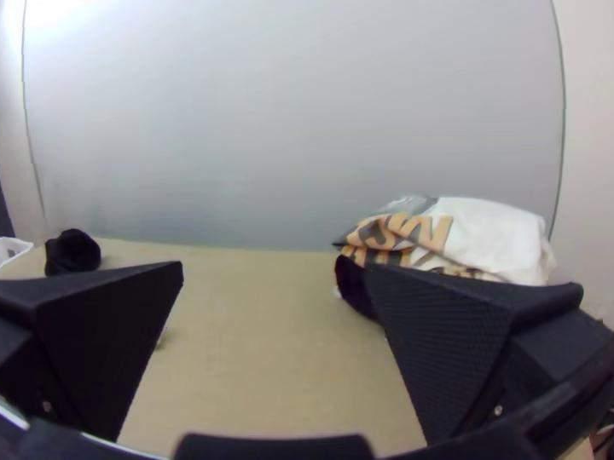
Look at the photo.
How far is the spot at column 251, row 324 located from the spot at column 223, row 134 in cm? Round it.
Roughly 47 cm
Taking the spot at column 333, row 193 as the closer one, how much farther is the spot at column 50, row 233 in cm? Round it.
Roughly 28 cm
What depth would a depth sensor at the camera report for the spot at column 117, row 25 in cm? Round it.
Roughly 56 cm
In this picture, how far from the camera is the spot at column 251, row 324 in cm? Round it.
Roughly 42 cm
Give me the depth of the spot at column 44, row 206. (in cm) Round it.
Roughly 91 cm
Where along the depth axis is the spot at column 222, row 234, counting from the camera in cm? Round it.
Roughly 78 cm
